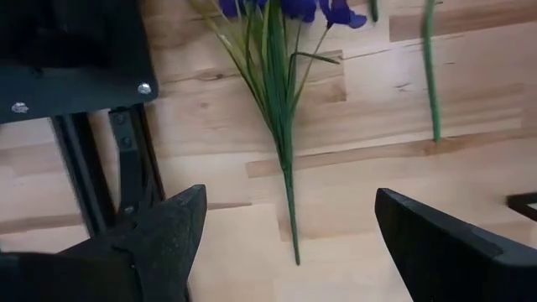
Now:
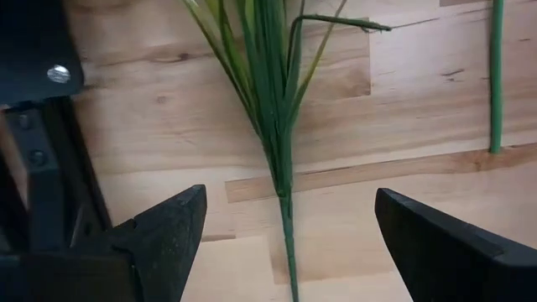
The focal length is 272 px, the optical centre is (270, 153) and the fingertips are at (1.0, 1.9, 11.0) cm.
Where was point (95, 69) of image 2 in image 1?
[161, 85]
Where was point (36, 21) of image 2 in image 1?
[133, 57]
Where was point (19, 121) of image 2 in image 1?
[116, 119]
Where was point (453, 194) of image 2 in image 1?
[410, 172]
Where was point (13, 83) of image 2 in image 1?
[115, 95]
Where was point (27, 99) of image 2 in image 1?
[121, 105]
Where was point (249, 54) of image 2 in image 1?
[263, 75]
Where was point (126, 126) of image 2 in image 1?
[179, 123]
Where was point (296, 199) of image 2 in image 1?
[296, 175]
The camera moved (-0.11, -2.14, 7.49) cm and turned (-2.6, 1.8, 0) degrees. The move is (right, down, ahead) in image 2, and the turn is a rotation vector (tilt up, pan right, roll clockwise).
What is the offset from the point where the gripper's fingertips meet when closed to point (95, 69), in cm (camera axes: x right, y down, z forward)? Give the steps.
Match in image 1: (161, 85)
Lens distortion: small
With the camera's turn undone = (161, 85) rotated by (2.6, -1.8, 0) degrees = (149, 71)
Shift in x = 149 - 95 = 54 px
Pixels from centre = 149 - 270 = -121 px
Depth = (focal length × move right - pixels from centre × move ahead) / shift = (272 × (-0.11) - (-121) × 7.49) / 54 = (-29.92 - (-906.29)) / 54 = 876.37 / 54 = 16.2 cm
Right of the camera = (x - centre x) × depth / focal length = (95 - 270) × 16.2 / 272 = -10.4 cm
Down from the camera = (y - centre y) × depth / focal length = (69 - 153) × 16.2 / 272 = -5.0 cm
From the fingertips = (right, down, depth) - fingertips = (-10.4, -5.0, 16.2) - (1.0, 1.9, 11.0) = (-11.4, -6.9, 5.2) cm
Would closing now pinch that exact spot? no
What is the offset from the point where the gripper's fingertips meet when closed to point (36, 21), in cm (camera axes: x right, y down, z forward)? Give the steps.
Match in image 1: (133, 57)
Lens distortion: small
With the camera's turn undone = (133, 57) rotated by (2.6, -1.8, 0) degrees = (120, 41)
Shift in x = 120 - 36 = 84 px
Pixels from centre = 120 - 270 = -150 px
Depth = (focal length × move right - pixels from centre × move ahead) / shift = (272 × (-0.11) - (-150) × 7.49) / 84 = (-29.92 - (-1123.5)) / 84 = 1093.58 / 84 = 13.0 cm
Right of the camera = (x - centre x) × depth / focal length = (36 - 270) × 13.0 / 272 = -11.2 cm
Down from the camera = (y - centre y) × depth / focal length = (21 - 153) × 13.0 / 272 = -6.3 cm
From the fingertips = (right, down, depth) - fingertips = (-11.2, -6.3, 13.0) - (1.0, 1.9, 11.0) = (-12.2, -8.2, 2.0) cm
Would closing now pinch that exact spot? no
